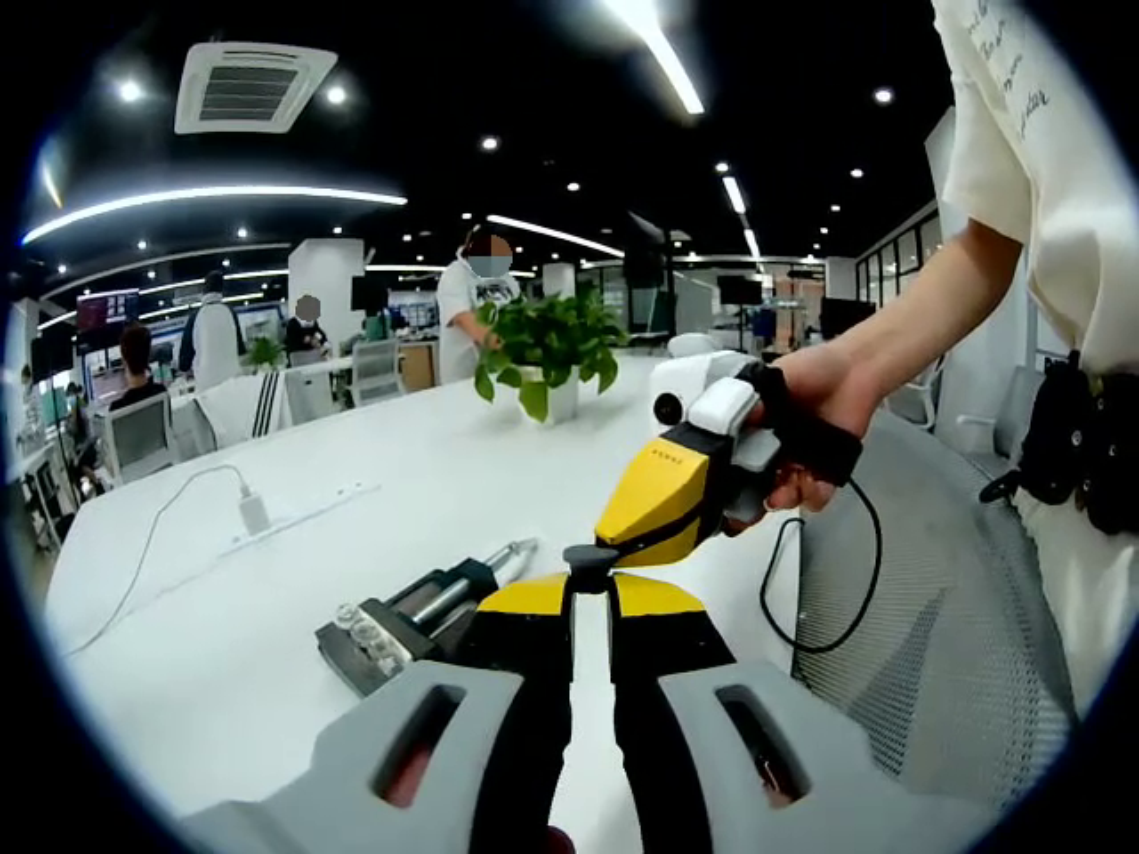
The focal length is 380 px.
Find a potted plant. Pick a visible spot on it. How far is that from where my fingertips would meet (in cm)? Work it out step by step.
Where the fingertips would meet: at (592, 590), depth: about 11.6 cm
Potted plant: at (556, 338), depth: about 73.7 cm
Ahead = object depth - fingertip depth = 73.7 - 11.6 = 62.1 cm
Right of the fingertips: about -5.5 cm
Down from the fingertips: about -20.7 cm
Total distance = sqrt(ahead^2 + right^2 + down^2) = sqrt(62.1^2 + (-5.5)^2 + (-20.7)^2) = 65.7 cm
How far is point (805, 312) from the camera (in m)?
4.692
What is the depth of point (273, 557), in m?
0.308
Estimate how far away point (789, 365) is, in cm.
19.6
